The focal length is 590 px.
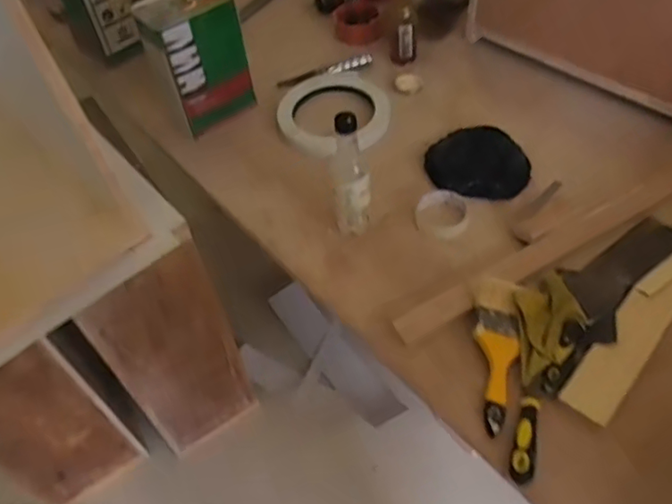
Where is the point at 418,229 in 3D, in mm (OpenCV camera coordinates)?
(130, -36, 932)

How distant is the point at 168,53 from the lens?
99.0cm

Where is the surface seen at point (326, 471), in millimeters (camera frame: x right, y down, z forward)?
(-24, 553, 1492)

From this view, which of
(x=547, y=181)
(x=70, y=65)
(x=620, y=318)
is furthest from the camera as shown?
(x=70, y=65)

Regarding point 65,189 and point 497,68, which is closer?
point 65,189

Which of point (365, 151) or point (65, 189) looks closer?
point (65, 189)

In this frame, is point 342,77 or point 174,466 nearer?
point 342,77

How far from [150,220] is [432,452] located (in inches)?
35.42

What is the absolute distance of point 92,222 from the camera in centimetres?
94.7

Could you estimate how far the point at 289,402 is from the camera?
158.2 cm

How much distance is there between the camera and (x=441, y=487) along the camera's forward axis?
1407 millimetres

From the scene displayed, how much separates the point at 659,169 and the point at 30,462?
1.327 meters

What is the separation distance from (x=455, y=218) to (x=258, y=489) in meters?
0.931

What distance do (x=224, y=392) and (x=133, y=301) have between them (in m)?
0.442

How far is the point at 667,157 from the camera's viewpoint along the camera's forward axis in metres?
0.959

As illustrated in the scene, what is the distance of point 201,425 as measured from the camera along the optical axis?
1.522 meters

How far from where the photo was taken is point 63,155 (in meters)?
0.970

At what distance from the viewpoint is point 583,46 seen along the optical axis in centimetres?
109.5

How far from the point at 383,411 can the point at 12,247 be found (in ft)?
3.169

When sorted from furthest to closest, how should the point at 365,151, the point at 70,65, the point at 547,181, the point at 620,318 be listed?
the point at 70,65 > the point at 365,151 > the point at 547,181 > the point at 620,318

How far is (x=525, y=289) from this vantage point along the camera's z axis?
80.5cm

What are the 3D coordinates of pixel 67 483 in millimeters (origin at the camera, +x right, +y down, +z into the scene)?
(-630, 544, 1389)

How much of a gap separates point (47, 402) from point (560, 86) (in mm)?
1161
